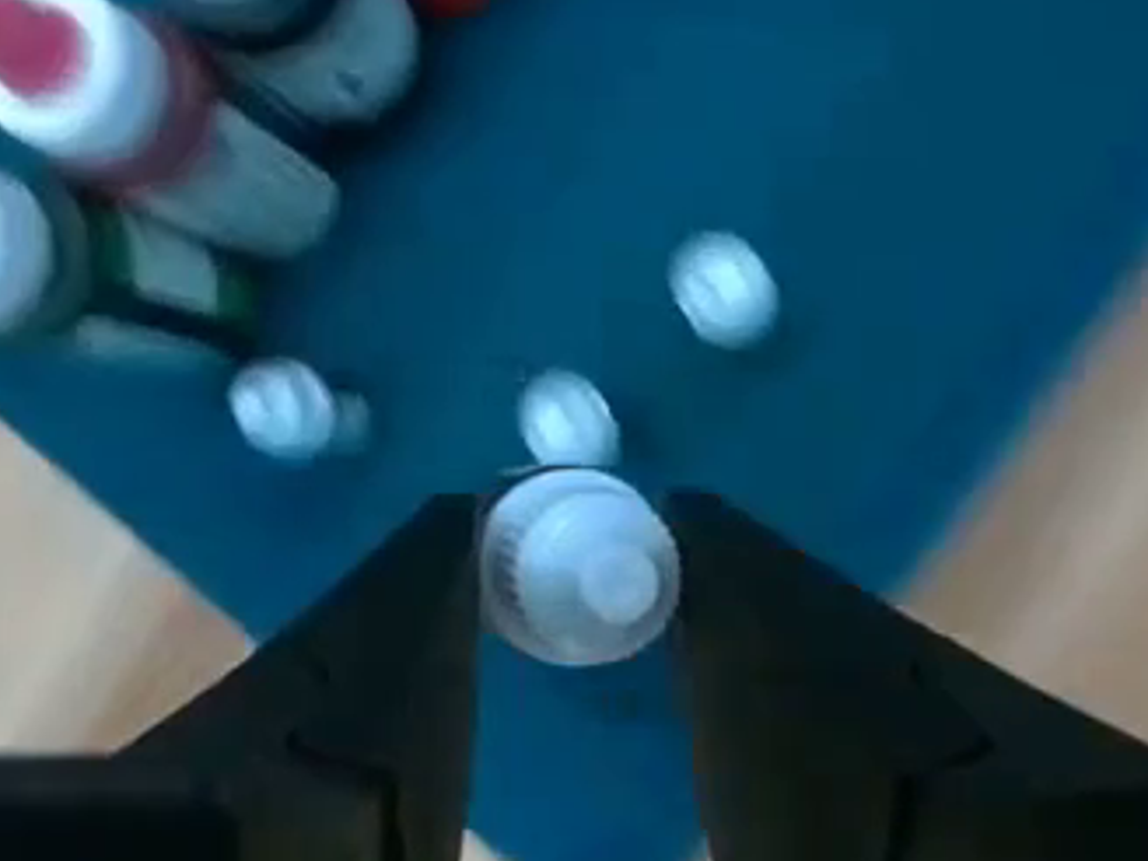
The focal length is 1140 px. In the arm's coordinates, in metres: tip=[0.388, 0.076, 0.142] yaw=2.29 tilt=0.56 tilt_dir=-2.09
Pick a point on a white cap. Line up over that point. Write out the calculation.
White cap: at (572, 523)
Where the gripper would land: (581, 547)
Error right in the image ≈ 0.001 m
Error up in the image ≈ 0.002 m
Image right, in the arm's axes = (cos(yaw), sin(yaw)) = (cos(2.29), sin(2.29)) = (-0.659, 0.752)
Image up, in the arm's axes = (-sin(yaw), cos(yaw)) = (-0.752, -0.659)
Move = error right * image right + error up * image up = 0.001 * (-0.659, 0.752) + 0.002 * (-0.752, -0.659) = (-0.002, -0.001) m
Target = tip + move = (0.388, 0.076) + (-0.002, -0.001) = (0.386, 0.075) m
Length of the move = sqrt((-0.002)^2 + (-0.001)^2) = 0.002 m
Lined up before moving (within 0.02 m)? 0.002 < 0.02, so yes
